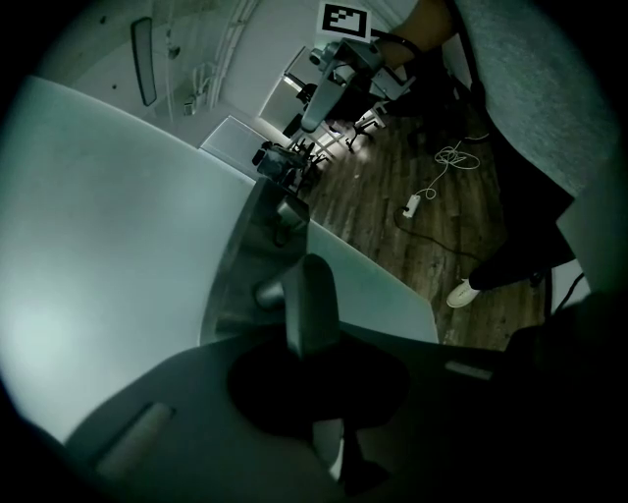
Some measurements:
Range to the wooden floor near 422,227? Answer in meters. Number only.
0.91
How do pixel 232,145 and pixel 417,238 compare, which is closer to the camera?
pixel 417,238
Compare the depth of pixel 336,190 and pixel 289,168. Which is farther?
pixel 289,168
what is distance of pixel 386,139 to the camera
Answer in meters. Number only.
1.57
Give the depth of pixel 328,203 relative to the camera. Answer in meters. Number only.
1.99
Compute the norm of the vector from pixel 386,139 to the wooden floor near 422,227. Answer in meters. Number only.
1.45
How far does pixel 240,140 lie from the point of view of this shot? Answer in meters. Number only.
2.68
